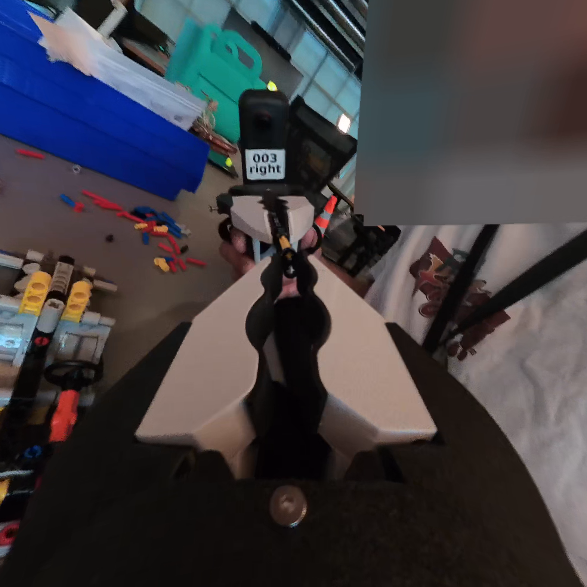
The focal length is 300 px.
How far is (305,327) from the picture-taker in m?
0.36

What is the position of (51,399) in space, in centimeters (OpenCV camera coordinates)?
(-11.3, 4.9, 13.9)

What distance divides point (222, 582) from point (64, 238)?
29.9cm

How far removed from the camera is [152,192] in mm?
431

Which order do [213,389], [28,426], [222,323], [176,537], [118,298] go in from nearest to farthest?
[176,537] → [213,389] → [222,323] → [28,426] → [118,298]

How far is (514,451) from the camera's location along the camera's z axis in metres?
0.06

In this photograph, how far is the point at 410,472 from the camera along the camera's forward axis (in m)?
0.06

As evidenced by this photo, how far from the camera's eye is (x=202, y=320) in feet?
0.32

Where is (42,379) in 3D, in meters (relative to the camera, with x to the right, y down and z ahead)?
(-0.121, 0.041, 0.144)

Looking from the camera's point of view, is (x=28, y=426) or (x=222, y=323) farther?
(x=28, y=426)

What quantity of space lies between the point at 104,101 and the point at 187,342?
376 mm

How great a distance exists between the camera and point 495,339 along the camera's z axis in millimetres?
270

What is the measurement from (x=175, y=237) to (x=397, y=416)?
36.4 cm

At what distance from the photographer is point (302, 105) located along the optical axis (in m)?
1.35

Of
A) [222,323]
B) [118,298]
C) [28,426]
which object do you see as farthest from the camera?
[118,298]

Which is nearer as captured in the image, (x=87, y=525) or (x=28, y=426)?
(x=87, y=525)

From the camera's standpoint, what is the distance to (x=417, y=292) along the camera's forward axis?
1.115ft

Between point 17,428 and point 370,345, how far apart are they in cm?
13.8

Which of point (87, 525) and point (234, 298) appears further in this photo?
point (234, 298)

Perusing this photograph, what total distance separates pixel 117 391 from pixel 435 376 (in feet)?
0.26

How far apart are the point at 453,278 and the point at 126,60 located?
16.99 inches

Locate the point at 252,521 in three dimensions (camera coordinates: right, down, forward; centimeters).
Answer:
(-0.7, 3.6, 4.7)

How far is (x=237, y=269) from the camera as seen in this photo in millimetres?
260
